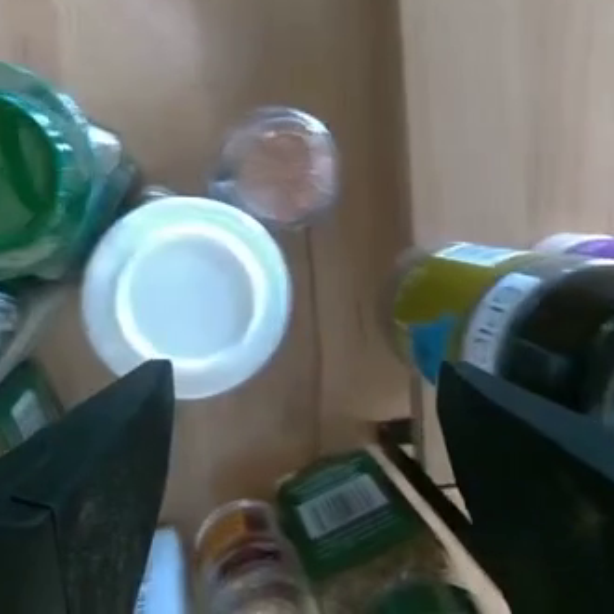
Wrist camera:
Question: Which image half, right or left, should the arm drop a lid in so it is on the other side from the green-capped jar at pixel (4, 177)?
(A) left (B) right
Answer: (B)

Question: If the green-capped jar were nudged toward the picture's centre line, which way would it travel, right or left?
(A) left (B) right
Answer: (B)

